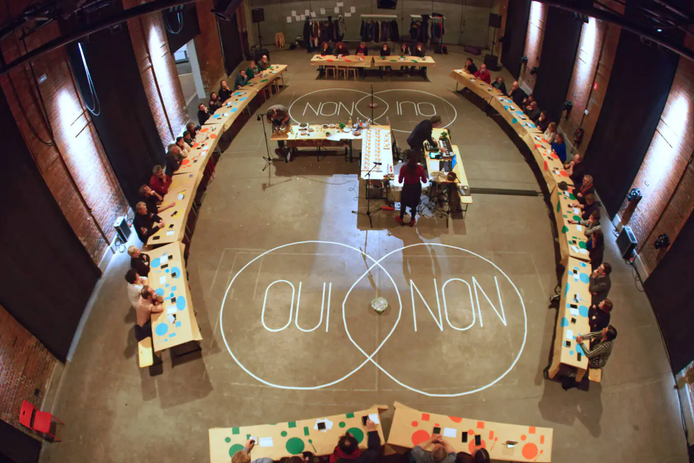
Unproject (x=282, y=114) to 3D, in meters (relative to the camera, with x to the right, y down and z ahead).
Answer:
(-1.91, -3.43, 12.82)

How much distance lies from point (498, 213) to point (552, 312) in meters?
3.22

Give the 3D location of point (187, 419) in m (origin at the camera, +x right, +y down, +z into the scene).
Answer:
(-2.66, 3.14, 7.08)

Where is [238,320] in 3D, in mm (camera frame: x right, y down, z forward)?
(-2181, 1782, 8574)

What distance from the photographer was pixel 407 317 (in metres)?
8.64

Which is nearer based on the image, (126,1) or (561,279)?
(561,279)

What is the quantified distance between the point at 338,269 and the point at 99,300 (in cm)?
512

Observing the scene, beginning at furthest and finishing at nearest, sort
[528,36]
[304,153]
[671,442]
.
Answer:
[528,36] > [304,153] > [671,442]

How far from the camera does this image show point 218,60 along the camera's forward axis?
57.2ft

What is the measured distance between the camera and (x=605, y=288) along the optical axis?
314 inches

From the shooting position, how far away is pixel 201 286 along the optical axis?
9.26 metres

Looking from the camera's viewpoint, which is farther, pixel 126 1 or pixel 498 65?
pixel 498 65

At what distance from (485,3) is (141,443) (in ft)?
72.1

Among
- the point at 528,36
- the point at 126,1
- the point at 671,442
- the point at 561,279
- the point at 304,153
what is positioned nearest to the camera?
the point at 671,442

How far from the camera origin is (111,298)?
29.7ft

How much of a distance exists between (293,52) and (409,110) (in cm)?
875

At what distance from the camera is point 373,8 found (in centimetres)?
2180

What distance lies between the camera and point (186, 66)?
62.8ft

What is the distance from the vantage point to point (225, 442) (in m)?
6.13

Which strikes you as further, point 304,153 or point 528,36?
point 528,36

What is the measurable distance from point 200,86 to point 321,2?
8750 mm

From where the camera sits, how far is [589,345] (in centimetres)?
729

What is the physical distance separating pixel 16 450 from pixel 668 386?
10.5m
